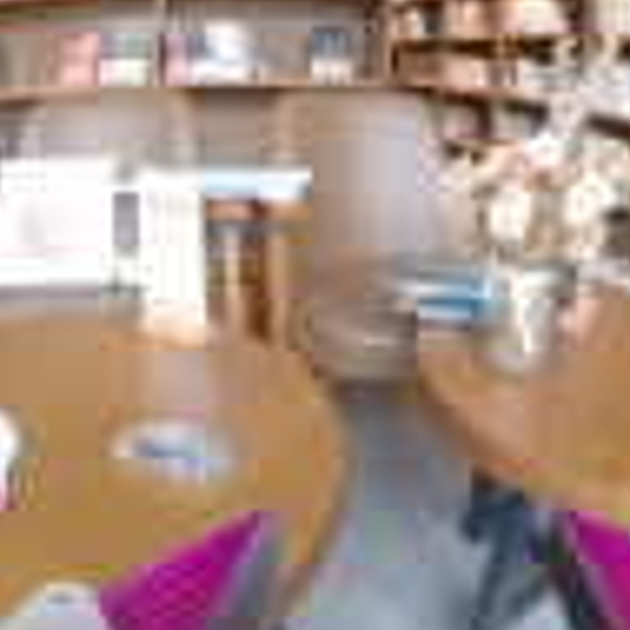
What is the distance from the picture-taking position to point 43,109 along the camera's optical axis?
1.256 metres

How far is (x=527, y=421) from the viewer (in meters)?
0.602

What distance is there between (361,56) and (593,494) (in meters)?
2.275

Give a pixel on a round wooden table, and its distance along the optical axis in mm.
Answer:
(63,553), 409 mm

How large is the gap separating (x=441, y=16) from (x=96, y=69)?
9.106 ft

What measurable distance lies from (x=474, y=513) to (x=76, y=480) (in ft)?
2.628

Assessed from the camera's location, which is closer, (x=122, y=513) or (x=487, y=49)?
(x=122, y=513)

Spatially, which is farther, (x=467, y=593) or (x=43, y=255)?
(x=43, y=255)

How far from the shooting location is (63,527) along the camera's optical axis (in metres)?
0.436

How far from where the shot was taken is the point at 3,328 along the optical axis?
770 mm

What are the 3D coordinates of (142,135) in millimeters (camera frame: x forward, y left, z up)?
(1298, 423, 416)

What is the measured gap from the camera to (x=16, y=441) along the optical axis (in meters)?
0.536

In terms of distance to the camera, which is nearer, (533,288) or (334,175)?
(533,288)

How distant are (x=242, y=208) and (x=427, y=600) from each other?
2.610ft

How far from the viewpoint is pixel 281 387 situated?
0.661 metres

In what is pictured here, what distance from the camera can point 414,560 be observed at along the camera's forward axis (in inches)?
42.34

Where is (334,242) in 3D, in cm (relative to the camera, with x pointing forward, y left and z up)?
(139.0, -4.5, 17.5)

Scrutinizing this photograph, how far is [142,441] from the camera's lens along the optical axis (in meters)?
0.542
